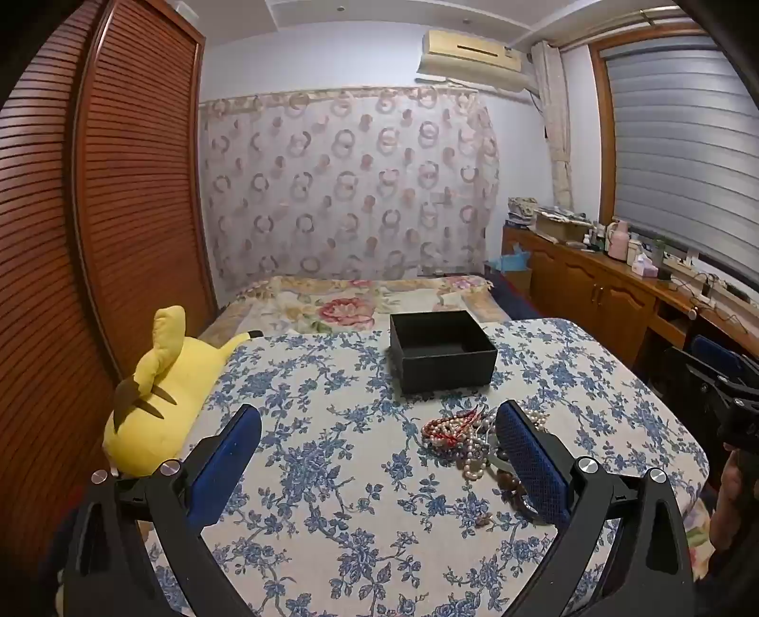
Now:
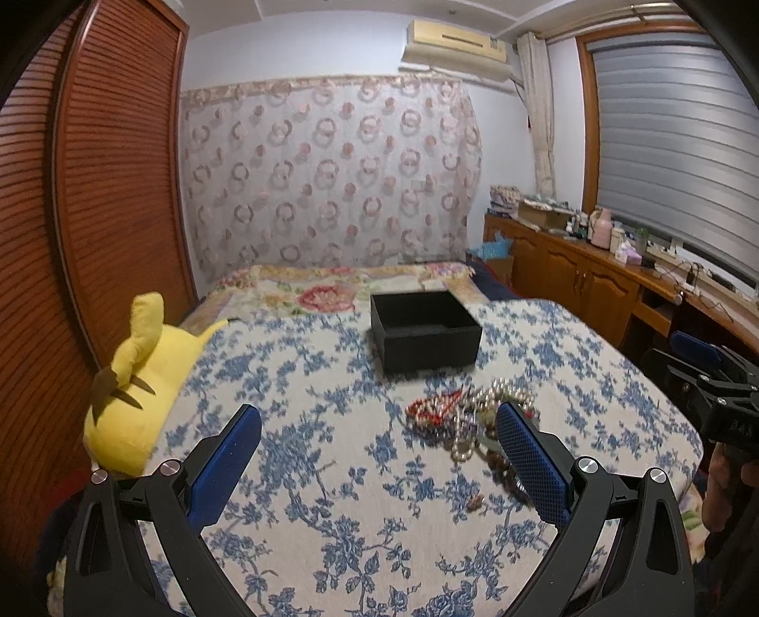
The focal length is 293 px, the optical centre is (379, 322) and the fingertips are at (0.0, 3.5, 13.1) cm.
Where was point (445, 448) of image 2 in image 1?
[457, 467]
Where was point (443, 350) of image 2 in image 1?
[459, 371]
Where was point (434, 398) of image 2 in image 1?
[449, 419]
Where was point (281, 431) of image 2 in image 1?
[302, 448]
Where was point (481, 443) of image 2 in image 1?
[492, 463]
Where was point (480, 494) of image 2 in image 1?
[488, 511]
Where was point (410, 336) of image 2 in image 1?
[428, 357]
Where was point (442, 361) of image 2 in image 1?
[458, 382]
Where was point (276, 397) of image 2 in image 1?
[298, 414]
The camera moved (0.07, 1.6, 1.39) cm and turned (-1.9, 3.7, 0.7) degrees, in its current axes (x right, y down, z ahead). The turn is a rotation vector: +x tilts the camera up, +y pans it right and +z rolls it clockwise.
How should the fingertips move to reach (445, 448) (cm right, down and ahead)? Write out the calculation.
Match in image 1: (457, 467)
Lens distortion: too large to triangulate
Estimated depth ~ 26.3 cm
Right of the camera ~ 6.5 cm
Down from the camera ~ 12.3 cm
From the fingertips = (right, down, depth) - fingertips = (6.5, 12.3, 26.3) - (0.0, 3.5, 13.1) = (6.5, 8.8, 13.2) cm
Is that point where the fingertips would close? no
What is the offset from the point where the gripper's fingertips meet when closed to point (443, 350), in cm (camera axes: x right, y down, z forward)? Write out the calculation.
Match in image 1: (459, 371)
Lens distortion: too large to triangulate
Estimated depth ~ 36.2 cm
Right of the camera ~ 8.1 cm
Down from the camera ~ 3.5 cm
From the fingertips = (right, down, depth) - fingertips = (8.1, 3.5, 36.2) - (0.0, 3.5, 13.1) = (8.1, 0.0, 23.1) cm
Is that point where the fingertips would close? no
